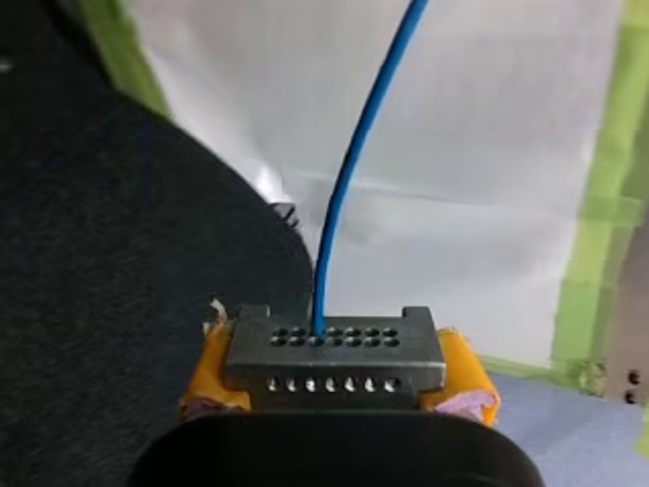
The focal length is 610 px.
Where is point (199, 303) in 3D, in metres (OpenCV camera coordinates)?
(-0.110, 0.053, 0.538)

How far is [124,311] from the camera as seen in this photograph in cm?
49.0

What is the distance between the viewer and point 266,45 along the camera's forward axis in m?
0.496

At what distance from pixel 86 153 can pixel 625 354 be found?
0.508 meters

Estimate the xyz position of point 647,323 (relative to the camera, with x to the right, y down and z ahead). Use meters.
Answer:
(0.275, 0.068, 0.520)

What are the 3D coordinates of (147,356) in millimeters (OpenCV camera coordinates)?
(-144, 91, 493)

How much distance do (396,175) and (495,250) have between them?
0.358 ft

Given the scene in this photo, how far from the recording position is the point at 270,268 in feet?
1.996

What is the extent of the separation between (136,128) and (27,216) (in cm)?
13.8

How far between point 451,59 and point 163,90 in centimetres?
26.8

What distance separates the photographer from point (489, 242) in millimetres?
532

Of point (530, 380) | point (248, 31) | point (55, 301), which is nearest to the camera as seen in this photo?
point (55, 301)

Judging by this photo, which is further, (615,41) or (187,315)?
(187,315)

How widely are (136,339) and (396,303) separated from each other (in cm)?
27.0

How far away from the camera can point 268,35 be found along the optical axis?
489mm

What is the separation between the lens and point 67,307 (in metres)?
0.463

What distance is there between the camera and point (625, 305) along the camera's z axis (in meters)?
0.516

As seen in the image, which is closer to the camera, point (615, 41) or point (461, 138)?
point (615, 41)

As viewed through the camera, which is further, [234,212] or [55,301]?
[234,212]

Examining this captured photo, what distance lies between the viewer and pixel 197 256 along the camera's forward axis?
54.8 cm

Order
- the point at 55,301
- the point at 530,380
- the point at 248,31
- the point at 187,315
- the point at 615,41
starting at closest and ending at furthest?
1. the point at 615,41
2. the point at 55,301
3. the point at 248,31
4. the point at 187,315
5. the point at 530,380

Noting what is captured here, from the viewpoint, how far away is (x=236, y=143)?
59.0cm

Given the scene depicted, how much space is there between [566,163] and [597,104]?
0.167 ft
